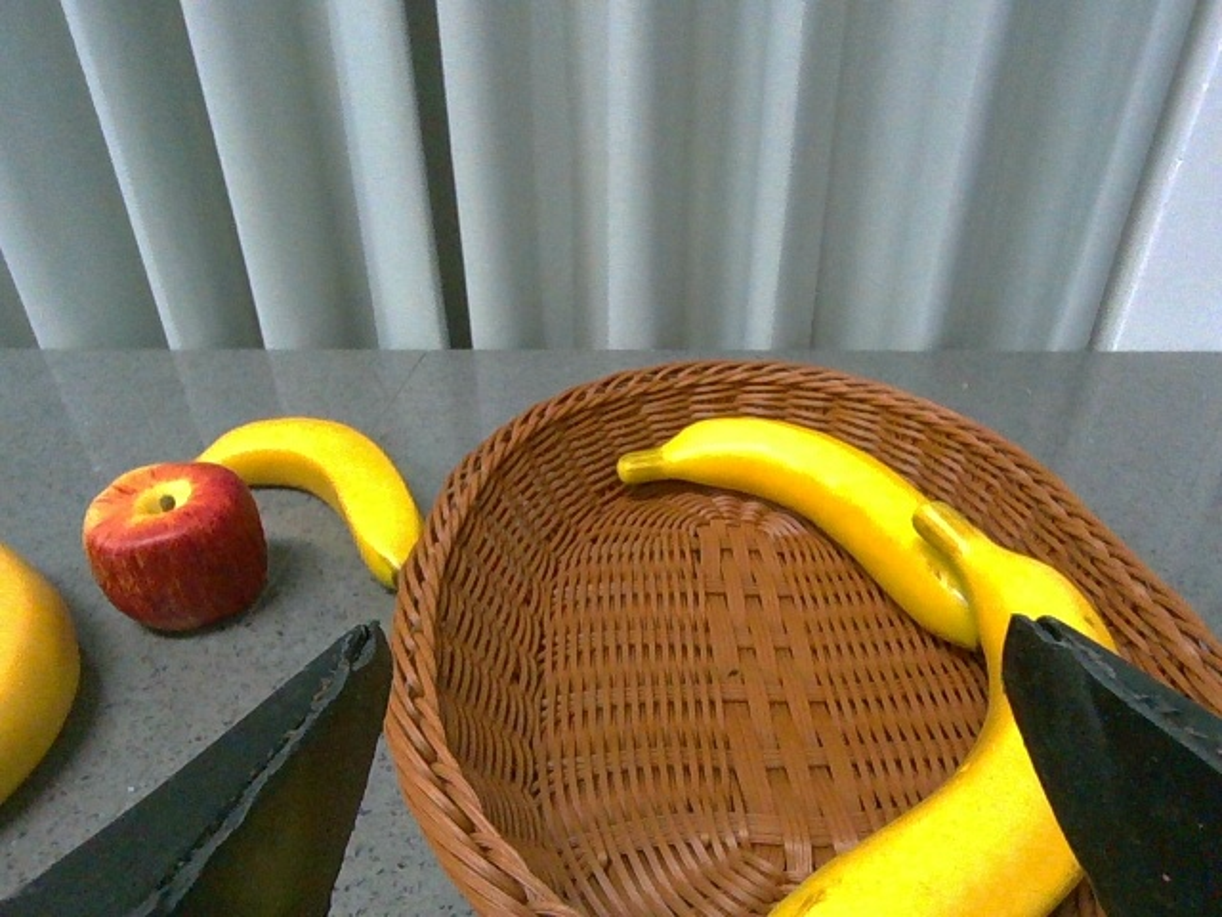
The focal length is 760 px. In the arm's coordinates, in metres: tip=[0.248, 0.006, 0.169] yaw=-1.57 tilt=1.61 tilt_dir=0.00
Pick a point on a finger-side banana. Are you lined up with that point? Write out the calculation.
Finger-side banana: pixel (955, 801)
Where the gripper would land if lowered straight down: below the image
Gap right in the image ≈ 0.079 m
Gap up in the image ≈ 0.057 m
Image right, in the arm's axes = (cos(yaw), sin(yaw)) = (cos(-1.57), sin(-1.57)) = (0.001, -1.000)
Image up, in the arm's axes = (-sin(yaw), cos(yaw)) = (1.000, 0.001)
Move = gap right × image right + gap up × image up = 0.079 × (0.001, -1.000) + 0.057 × (1.000, 0.001) = (0.057, -0.079) m
Goal = tip + move = (0.248, 0.006) + (0.057, -0.079) = (0.305, -0.073) m
Length of the move = √(0.057² + (-0.079)²) = 0.097 m
Lined up (within 0.02 m)? 0.097 ≥ 0.02, so no
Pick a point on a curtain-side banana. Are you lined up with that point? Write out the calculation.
Curtain-side banana: pixel (823, 490)
Where the gripper would land if lowered straight down: below the image
Gap right in the image ≈ 0.088 m
Gap up in the image ≈ 0.232 m
Image right, in the arm's axes = (cos(yaw), sin(yaw)) = (cos(-1.57), sin(-1.57)) = (0.001, -1.000)
Image up, in the arm's axes = (-sin(yaw), cos(yaw)) = (1.000, 0.001)
Move = gap right × image right + gap up × image up = 0.088 × (0.001, -1.000) + 0.232 × (1.000, 0.001) = (0.232, -0.088) m
Goal = tip + move = (0.248, 0.006) + (0.232, -0.088) = (0.480, -0.082) m
Length of the move = √(0.232² + (-0.088)²) = 0.248 m
Lined up (within 0.02 m)? 0.248 ≥ 0.02, so no
